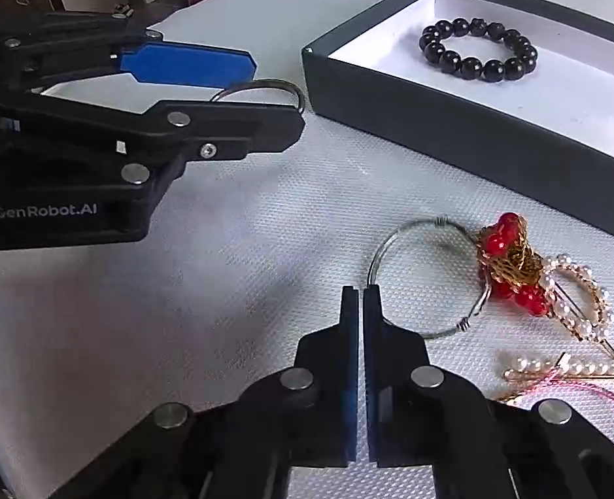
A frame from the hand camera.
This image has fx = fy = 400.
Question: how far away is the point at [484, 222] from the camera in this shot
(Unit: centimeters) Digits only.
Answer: 16.5

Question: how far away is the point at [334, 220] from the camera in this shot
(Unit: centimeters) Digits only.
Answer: 17.8

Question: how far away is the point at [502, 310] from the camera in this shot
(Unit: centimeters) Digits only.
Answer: 14.1

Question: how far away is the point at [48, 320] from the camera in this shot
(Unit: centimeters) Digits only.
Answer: 16.9

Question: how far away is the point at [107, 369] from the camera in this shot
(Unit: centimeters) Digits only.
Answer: 15.1

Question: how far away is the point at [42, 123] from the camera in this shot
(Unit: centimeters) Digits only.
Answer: 8.7

